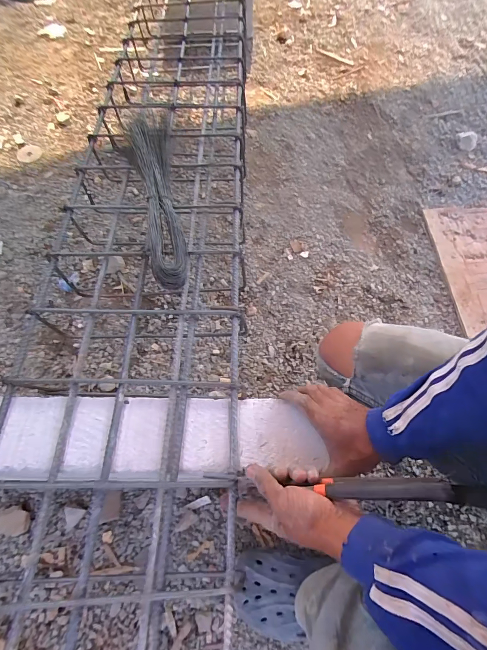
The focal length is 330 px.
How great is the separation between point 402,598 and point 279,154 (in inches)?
42.16

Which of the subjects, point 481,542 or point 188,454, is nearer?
point 188,454

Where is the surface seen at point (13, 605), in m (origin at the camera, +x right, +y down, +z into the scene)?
(-0.364, 0.443, 0.526)

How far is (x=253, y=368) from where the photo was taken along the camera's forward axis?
0.718 meters

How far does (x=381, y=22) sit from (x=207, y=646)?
2.107 m

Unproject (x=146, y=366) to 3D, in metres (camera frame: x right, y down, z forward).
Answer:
(-0.208, 0.088, 0.717)

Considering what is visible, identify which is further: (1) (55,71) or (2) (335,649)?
(1) (55,71)

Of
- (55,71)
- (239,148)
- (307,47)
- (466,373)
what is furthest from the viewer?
(307,47)

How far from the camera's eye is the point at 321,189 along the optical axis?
967mm

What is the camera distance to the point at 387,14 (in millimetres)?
1474

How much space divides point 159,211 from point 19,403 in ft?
1.242

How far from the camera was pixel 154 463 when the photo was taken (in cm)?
43.7

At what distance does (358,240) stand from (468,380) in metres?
0.620

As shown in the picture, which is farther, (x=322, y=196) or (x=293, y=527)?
(x=322, y=196)

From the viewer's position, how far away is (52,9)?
1.299 m

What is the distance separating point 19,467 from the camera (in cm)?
43.6

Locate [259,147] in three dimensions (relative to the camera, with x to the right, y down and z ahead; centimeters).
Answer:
(5.0, -55.6, 104.6)

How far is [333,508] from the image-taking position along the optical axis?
337 mm

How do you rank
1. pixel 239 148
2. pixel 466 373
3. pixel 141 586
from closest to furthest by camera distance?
pixel 466 373
pixel 141 586
pixel 239 148

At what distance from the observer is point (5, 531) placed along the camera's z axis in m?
0.572

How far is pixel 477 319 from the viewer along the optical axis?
746 millimetres

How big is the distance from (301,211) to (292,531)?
79.7 centimetres

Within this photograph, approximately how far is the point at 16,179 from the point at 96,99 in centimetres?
40.9
